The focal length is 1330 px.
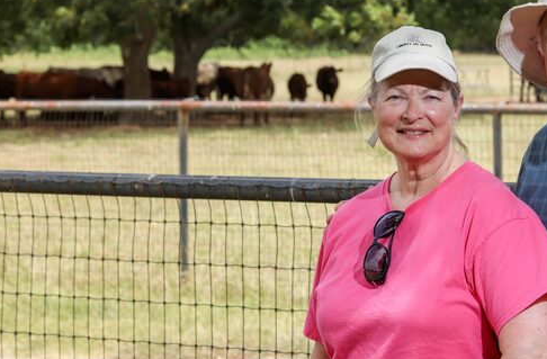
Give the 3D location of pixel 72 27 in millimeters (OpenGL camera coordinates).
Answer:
(-4744, 3591, -31712)

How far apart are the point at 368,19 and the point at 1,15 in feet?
37.3

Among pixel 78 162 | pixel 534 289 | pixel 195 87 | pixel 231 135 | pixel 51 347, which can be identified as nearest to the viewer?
pixel 534 289

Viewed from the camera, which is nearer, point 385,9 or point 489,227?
point 489,227

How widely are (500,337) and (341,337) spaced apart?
0.37 metres

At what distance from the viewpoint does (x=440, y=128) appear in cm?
291

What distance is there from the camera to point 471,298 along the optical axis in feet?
9.00

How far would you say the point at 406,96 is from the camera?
2924 mm

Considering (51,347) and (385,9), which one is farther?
(385,9)

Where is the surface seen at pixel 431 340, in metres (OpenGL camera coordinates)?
(0.33, -0.34, -2.75)

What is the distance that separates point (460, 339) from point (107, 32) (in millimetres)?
29981

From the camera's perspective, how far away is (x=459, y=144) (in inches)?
121

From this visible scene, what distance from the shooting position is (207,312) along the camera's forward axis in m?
9.02

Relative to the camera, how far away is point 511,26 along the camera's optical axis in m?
3.14

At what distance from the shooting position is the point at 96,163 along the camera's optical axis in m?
20.4

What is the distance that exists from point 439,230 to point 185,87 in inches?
1310

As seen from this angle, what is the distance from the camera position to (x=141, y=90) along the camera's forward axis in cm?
3518

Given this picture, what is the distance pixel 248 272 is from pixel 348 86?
43.1m

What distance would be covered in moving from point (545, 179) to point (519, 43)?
400 mm

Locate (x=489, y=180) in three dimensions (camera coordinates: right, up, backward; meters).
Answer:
(0.47, 0.00, -2.88)

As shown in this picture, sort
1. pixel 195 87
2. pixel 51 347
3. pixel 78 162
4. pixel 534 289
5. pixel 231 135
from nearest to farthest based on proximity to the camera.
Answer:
pixel 534 289 → pixel 51 347 → pixel 78 162 → pixel 231 135 → pixel 195 87

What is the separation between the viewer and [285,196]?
13.6 ft

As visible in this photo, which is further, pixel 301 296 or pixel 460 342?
pixel 301 296
